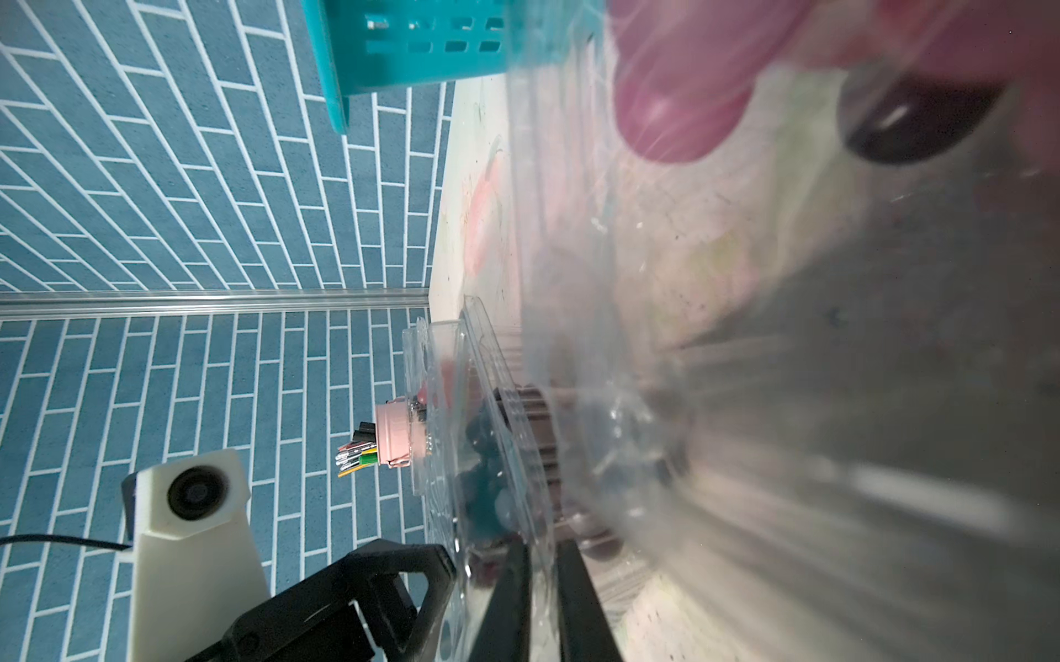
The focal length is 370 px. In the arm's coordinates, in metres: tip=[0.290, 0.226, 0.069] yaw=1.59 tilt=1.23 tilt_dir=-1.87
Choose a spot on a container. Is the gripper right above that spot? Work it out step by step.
Container: pixel (785, 180)
Going straight down, the gripper lands at: (713, 505)
Offset right in the picture ≈ 0.015 m
Offset up in the picture ≈ 0.087 m
Picture right, in the arm's axes = (cos(yaw), sin(yaw)) = (cos(1.59), sin(1.59)) = (-0.019, 1.000)
Picture up, in the arm's axes = (-sin(yaw), cos(yaw)) = (-1.000, -0.019)
Move = offset right × picture right + offset up × picture up = 0.015 × (-0.019, 1.000) + 0.087 × (-1.000, -0.019) = (-0.087, 0.013) m
New position = tip + move = (0.290, 0.226) + (-0.087, 0.013) = (0.203, 0.239) m
Length of the move = √((-0.087)² + 0.013²) = 0.088 m
Lined up (within 0.02 m)? 0.088 ≥ 0.02, so no
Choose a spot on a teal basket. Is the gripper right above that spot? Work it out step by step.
Teal basket: pixel (384, 44)
Going straight down, the gripper lands at: (713, 505)
Offset right in the picture ≈ -0.112 m
Offset up in the picture ≈ 0.159 m
Picture right, in the arm's axes = (cos(yaw), sin(yaw)) = (cos(1.59), sin(1.59)) = (-0.019, 1.000)
Picture up, in the arm's axes = (-sin(yaw), cos(yaw)) = (-1.000, -0.019)
Move = offset right × picture right + offset up × picture up = -0.112 × (-0.019, 1.000) + 0.159 × (-1.000, -0.019) = (-0.157, -0.115) m
New position = tip + move = (0.290, 0.226) + (-0.157, -0.115) = (0.133, 0.111) m
Length of the move = √((-0.157)² + (-0.115)²) = 0.195 m
Lined up (within 0.02 m)? 0.195 ≥ 0.02, so no
